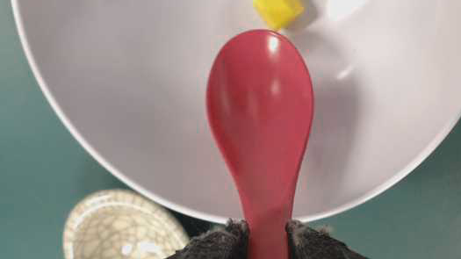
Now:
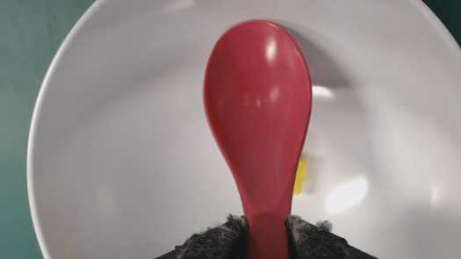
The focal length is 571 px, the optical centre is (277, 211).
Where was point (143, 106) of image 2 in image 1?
out of view
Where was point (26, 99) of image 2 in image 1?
out of view
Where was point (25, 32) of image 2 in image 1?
out of view
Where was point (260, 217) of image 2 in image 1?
moved
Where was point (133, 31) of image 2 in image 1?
out of view
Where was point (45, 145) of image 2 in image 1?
out of view
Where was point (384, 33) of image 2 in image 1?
out of view
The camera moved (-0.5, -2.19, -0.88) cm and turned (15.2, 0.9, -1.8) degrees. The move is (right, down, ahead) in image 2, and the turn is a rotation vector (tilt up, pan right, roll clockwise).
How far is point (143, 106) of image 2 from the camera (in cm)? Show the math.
In image 1: out of view, so can't triangulate
Depth by eye ~ 22.0 cm
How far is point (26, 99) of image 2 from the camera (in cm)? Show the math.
In image 1: out of view, so can't triangulate
Depth by eye ~ 26.3 cm
